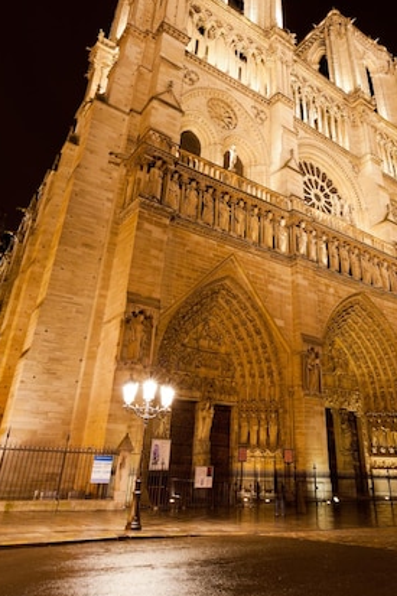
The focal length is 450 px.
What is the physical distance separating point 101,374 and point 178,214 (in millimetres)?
4731

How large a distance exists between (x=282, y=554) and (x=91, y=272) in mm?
8785

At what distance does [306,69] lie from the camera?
2192cm

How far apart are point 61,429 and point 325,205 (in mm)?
14325

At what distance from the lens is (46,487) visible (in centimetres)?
1106

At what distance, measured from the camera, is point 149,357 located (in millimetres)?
11074

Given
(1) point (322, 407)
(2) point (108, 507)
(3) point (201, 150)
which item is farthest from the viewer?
(3) point (201, 150)

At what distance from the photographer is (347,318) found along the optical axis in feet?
54.7

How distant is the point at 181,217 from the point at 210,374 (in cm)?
469

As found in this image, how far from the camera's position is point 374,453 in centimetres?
1660

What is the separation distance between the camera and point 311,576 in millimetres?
4604

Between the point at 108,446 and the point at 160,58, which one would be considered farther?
the point at 160,58

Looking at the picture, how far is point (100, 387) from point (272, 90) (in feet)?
49.1

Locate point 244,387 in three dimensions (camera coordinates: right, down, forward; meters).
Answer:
(1.44, 2.65, 14.20)

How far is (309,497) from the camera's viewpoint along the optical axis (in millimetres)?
12694

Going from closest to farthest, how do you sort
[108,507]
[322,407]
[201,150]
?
[108,507], [322,407], [201,150]

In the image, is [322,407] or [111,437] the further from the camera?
[322,407]

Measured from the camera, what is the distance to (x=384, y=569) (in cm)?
490

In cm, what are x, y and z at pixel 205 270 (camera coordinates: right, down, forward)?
(22, -82, 1305)

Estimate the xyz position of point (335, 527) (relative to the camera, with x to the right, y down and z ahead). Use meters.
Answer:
(2.51, 4.10, 8.67)

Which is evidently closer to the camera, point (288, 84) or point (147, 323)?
point (147, 323)

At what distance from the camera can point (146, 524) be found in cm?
865

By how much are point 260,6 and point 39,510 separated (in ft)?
77.0
